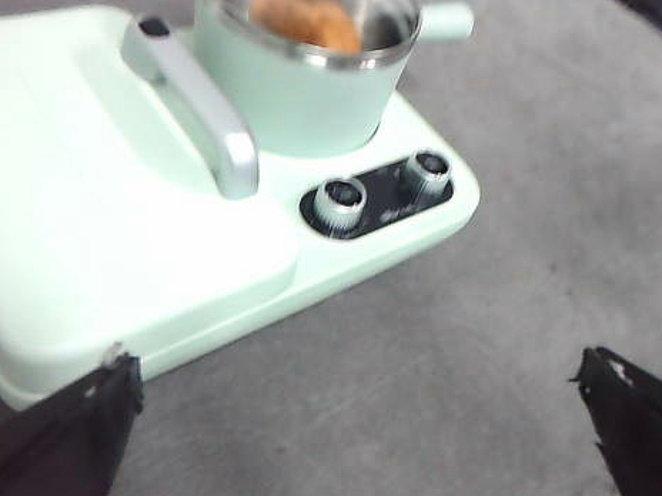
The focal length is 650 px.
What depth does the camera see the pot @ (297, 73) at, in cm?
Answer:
Approximately 40.9 cm.
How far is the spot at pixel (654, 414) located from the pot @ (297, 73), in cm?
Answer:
Approximately 34.9 cm.
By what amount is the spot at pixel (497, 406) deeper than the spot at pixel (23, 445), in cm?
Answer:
Approximately 35.5 cm.
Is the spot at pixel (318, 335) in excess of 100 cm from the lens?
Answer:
No.
